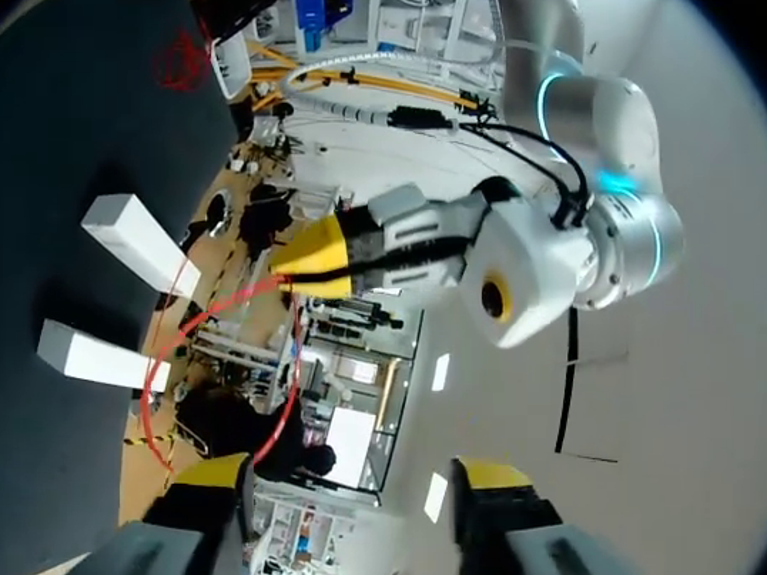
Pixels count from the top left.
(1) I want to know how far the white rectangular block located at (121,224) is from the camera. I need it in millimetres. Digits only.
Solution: 328
